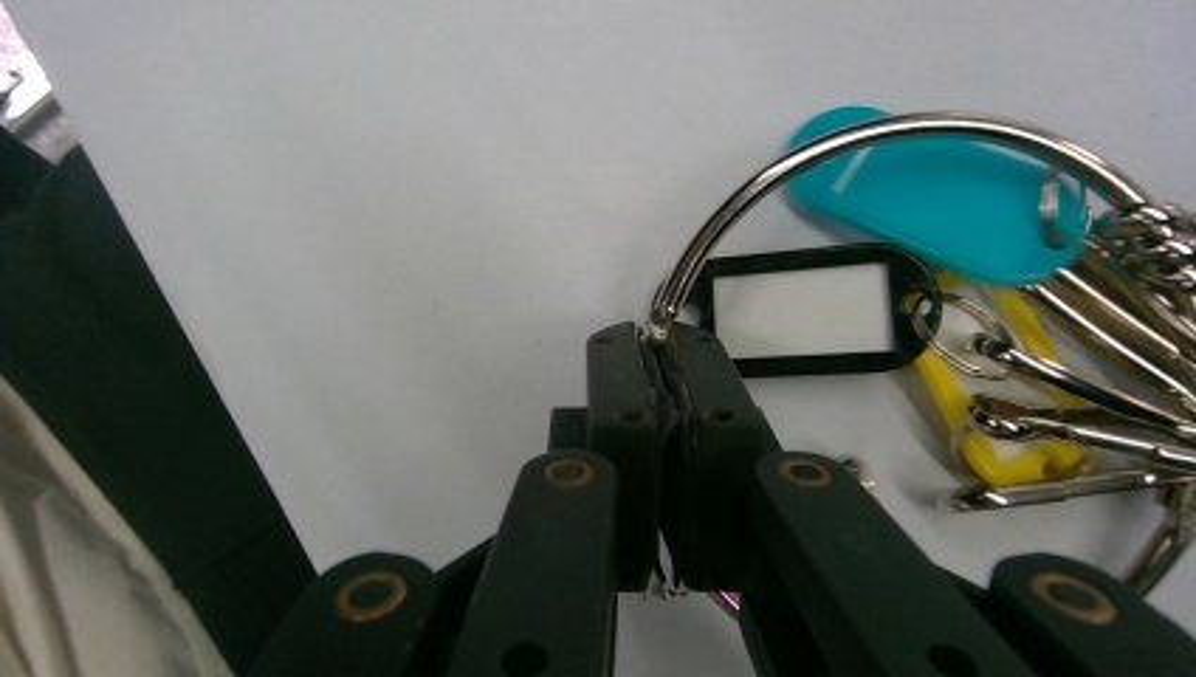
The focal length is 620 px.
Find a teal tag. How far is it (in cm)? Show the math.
Location: (943, 196)
Edges: (922, 255), (960, 140)
Span in pixels = √((960 - 922)² + (255 - 140)²) = 121 px
Physical span ≈ 2.2 cm
Depth = focal length × physical span / span in pixels = 620 × 2.2 / 121 = 11.3 cm
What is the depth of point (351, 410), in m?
0.13
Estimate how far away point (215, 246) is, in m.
0.14
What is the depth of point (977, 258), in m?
0.10
